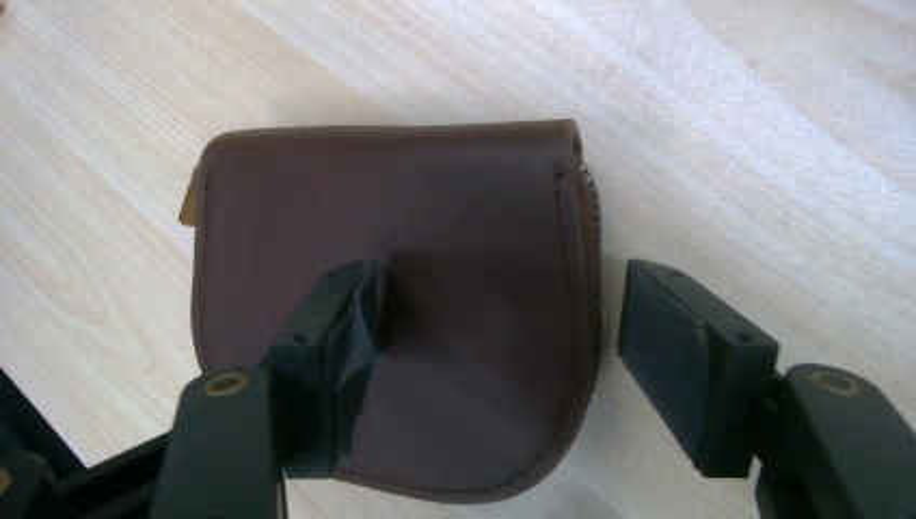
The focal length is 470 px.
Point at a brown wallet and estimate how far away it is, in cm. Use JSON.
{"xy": [456, 202], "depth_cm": 11.1}
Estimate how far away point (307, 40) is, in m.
0.137
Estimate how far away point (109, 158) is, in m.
0.167
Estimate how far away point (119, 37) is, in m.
0.161
